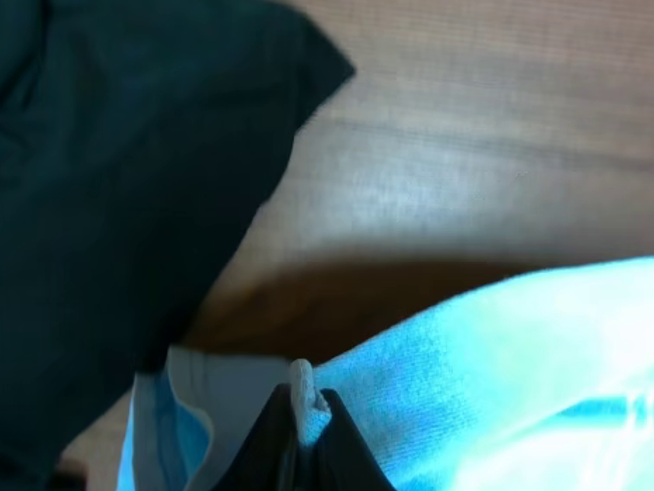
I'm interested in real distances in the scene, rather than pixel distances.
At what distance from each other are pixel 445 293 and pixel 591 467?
99mm

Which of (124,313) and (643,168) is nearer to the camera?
(124,313)

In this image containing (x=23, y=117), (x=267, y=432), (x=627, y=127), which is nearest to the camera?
(x=267, y=432)

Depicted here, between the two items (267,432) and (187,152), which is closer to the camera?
(267,432)

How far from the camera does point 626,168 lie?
9.38 inches

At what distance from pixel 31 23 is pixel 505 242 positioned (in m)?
0.244

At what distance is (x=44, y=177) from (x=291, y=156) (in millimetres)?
115

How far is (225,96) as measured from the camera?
0.209 meters

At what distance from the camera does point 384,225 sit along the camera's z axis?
9.11 inches

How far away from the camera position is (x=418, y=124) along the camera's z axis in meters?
0.229

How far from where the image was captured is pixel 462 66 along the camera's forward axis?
0.750 feet

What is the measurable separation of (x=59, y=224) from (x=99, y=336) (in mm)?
56

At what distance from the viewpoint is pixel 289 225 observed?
228mm

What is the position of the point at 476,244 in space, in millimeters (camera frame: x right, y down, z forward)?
(75, -1, 235)

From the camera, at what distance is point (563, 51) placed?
232mm

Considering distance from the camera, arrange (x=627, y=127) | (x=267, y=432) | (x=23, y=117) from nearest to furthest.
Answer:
1. (x=267, y=432)
2. (x=23, y=117)
3. (x=627, y=127)

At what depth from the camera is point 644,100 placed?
23.7 centimetres

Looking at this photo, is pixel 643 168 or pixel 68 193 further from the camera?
pixel 643 168

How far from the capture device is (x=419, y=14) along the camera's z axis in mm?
226

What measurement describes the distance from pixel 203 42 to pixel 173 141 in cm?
4.7

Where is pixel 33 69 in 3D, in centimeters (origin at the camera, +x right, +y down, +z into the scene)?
(-13.2, -7.9, 19.8)

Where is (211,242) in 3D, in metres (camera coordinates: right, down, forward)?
(-0.055, -0.001, 0.215)

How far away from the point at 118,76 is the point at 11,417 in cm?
16.9
